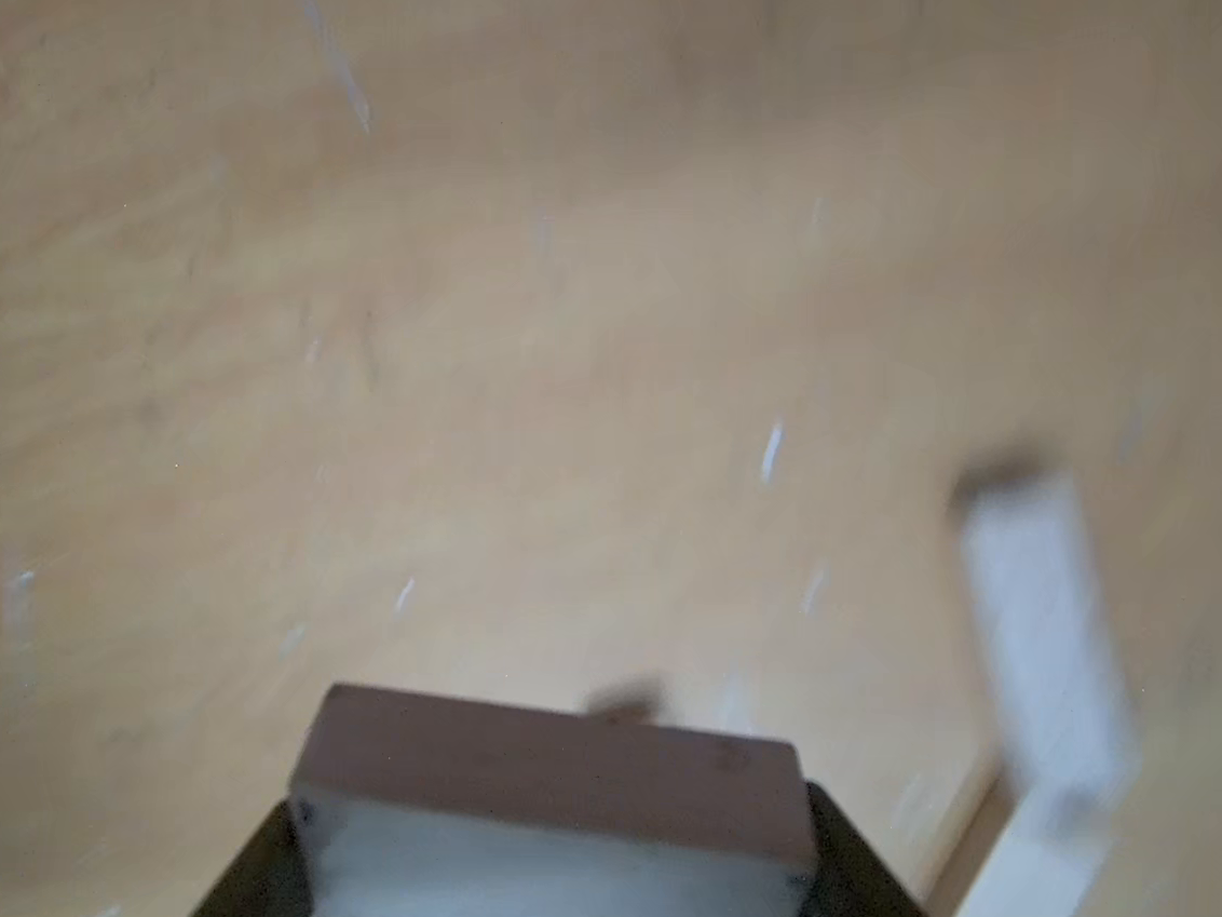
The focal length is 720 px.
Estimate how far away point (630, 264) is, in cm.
24.8
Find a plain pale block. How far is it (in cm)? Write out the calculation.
Position in the image: (516, 830)
Endpoints: (293, 801), (813, 870)
Span in the image = sqrt((813 - 293)^2 + (870 - 801)^2) = 525 px
Real span: about 5.9 cm
Distance from the camera = focal length * real span / span in the image = 720 * 5.9 / 525 = 8.1 cm
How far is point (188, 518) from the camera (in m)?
0.28
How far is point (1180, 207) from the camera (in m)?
0.23
